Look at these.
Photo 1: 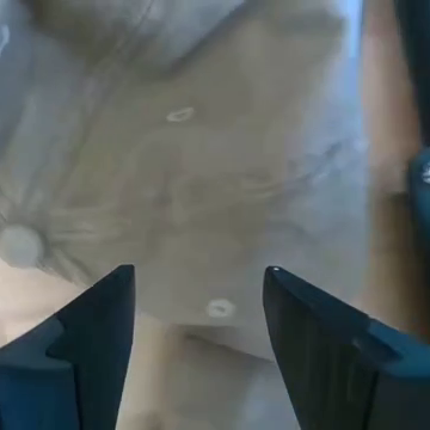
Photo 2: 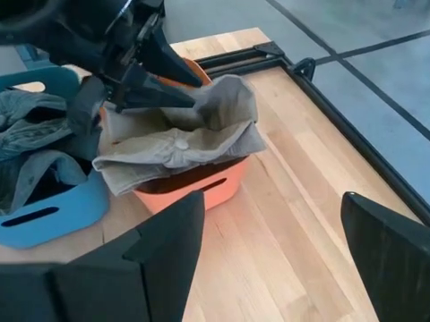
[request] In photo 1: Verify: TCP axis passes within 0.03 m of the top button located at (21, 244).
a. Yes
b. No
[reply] b.
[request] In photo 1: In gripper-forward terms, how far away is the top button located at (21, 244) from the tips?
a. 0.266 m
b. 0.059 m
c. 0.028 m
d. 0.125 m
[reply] c.
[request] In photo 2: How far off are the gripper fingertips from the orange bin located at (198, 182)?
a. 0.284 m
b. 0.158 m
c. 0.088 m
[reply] a.
